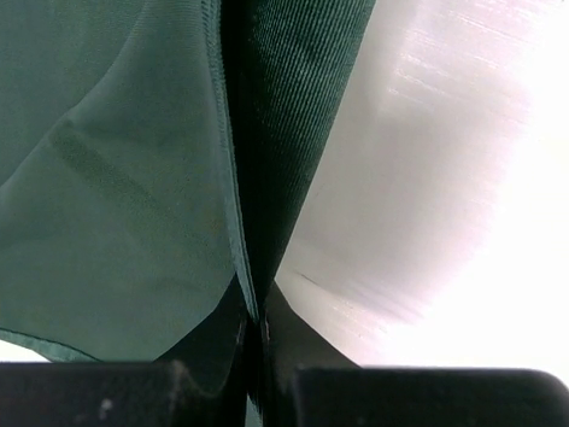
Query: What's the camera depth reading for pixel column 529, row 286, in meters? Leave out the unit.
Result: 0.123
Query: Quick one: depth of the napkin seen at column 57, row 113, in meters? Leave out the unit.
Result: 0.164
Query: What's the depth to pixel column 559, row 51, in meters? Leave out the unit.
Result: 0.101
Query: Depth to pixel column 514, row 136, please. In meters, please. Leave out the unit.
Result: 0.111
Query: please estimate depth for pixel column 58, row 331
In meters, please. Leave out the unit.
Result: 0.200
